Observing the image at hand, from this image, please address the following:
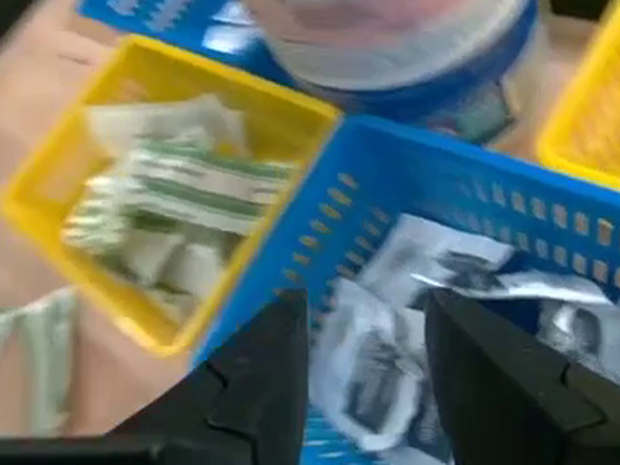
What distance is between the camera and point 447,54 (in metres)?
0.188

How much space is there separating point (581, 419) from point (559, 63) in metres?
0.231

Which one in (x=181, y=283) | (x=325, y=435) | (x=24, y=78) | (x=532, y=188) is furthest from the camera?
(x=24, y=78)

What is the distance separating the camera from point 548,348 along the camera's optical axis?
0.254 feet

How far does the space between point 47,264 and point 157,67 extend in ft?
0.435

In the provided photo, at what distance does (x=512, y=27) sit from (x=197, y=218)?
14.9 cm

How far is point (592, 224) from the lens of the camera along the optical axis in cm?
17.7

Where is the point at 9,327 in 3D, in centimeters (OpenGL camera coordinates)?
(-16.9, -5.3, -33.0)

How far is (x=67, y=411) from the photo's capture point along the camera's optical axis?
28.8 cm

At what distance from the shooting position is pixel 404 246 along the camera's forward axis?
0.240 meters

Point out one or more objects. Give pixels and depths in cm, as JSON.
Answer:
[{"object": "blue bin", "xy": [579, 337], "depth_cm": 17.2}]

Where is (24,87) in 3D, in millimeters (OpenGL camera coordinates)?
(-216, 110, -437)

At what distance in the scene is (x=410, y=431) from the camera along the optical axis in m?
0.193

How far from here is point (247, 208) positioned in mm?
264

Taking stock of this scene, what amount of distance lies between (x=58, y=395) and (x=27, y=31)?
32.4 centimetres

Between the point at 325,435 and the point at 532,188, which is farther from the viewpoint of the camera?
the point at 325,435

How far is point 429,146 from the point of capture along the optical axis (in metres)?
0.196

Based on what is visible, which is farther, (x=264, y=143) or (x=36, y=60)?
(x=36, y=60)
